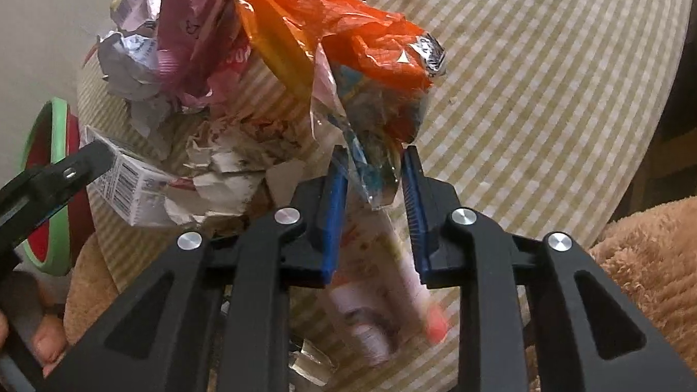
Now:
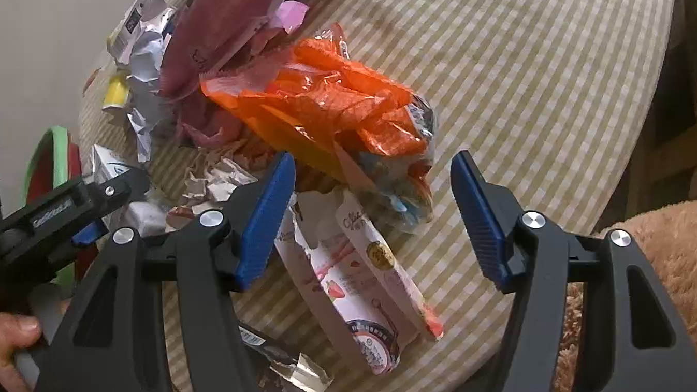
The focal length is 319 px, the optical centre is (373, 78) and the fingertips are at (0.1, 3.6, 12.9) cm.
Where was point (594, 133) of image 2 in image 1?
[616, 117]
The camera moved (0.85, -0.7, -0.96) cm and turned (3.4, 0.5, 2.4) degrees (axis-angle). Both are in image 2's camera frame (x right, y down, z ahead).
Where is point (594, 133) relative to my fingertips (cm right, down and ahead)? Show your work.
Same point in image 1: (616, 117)
Lens distortion: too large to triangulate
Estimated depth ~ 14.9 cm
Right of the camera ~ 12.7 cm
Down from the camera ~ 3.2 cm
Offset = (right, down, depth) - fingertips = (12.7, 3.2, 14.9) - (0.1, 3.6, 12.9) = (12.6, -0.4, 2.0) cm
Is that point where the fingertips would close? no
